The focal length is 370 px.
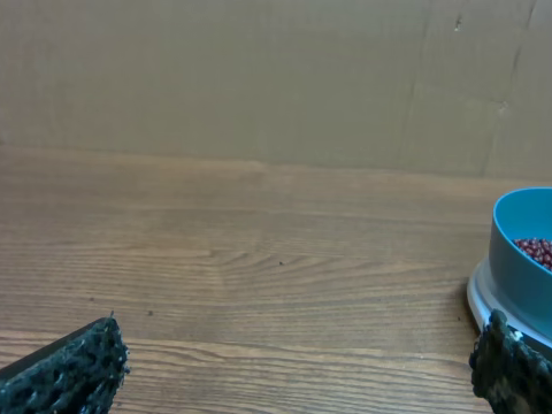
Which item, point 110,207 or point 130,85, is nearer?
point 110,207

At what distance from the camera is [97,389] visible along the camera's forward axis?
3.49 inches

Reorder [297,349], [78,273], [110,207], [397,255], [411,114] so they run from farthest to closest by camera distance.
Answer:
[411,114] → [110,207] → [397,255] → [78,273] → [297,349]

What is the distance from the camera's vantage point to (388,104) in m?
0.569

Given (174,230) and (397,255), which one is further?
(174,230)

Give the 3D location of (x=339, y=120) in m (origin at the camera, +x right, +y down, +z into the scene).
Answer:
(0.102, -0.138, 0.588)

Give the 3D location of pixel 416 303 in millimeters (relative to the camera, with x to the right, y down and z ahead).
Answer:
(135, 92, 345)

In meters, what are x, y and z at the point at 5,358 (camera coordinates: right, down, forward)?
(-0.201, 0.113, 0.294)

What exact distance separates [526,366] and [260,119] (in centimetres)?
56.0

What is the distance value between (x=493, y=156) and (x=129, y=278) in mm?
569

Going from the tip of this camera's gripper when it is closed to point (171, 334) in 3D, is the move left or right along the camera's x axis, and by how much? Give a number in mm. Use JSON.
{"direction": "left", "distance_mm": 92}

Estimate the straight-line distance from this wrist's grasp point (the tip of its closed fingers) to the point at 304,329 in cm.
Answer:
23.4

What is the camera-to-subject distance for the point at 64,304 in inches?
13.48

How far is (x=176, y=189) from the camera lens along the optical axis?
1.761 feet

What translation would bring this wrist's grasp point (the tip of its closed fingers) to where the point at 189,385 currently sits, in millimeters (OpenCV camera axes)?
(-69, 94, 178)

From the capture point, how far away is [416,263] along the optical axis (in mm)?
396

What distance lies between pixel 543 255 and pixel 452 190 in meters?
0.246

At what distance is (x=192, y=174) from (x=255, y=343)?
1.103ft

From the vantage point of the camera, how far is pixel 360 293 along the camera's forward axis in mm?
356

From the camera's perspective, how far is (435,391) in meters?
0.264

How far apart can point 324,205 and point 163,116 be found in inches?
11.99

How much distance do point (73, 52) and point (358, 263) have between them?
524mm

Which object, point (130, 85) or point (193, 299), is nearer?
point (193, 299)

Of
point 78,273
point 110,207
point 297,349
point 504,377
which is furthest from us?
point 110,207

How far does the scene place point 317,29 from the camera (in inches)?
20.87

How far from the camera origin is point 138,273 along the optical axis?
380 millimetres

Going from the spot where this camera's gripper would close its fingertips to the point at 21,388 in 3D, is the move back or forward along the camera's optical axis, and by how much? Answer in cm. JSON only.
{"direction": "back", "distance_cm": 2.7}
